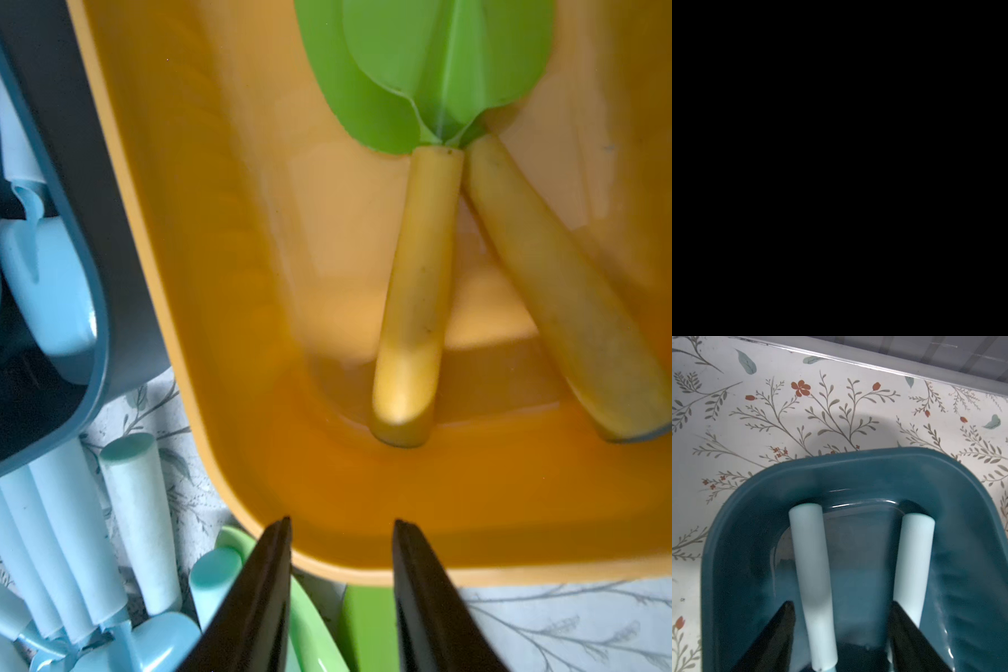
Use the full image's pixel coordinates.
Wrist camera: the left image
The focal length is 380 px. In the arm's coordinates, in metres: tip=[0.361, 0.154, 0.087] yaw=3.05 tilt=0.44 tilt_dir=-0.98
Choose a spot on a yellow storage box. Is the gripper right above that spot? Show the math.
Yellow storage box: at (231, 292)
Going straight down, the gripper lands at: (387, 451)
Error right in the picture ≈ -0.059 m
Error up in the picture ≈ 0.057 m
Picture right, in the arm's axes = (cos(yaw), sin(yaw)) = (cos(3.05), sin(3.05)) = (-0.996, 0.091)
Picture up, in the arm's axes = (-sin(yaw), cos(yaw)) = (-0.091, -0.996)
Move = error right × picture right + error up × picture up = -0.059 × (-0.996, 0.091) + 0.057 × (-0.091, -0.996) = (0.054, -0.062) m
New position = tip + move = (0.361, 0.154) + (0.054, -0.062) = (0.415, 0.092) m
Length of the move = √(0.054² + (-0.062)²) = 0.082 m
Lined up (within 0.02 m)? 0.082 ≥ 0.02, so no
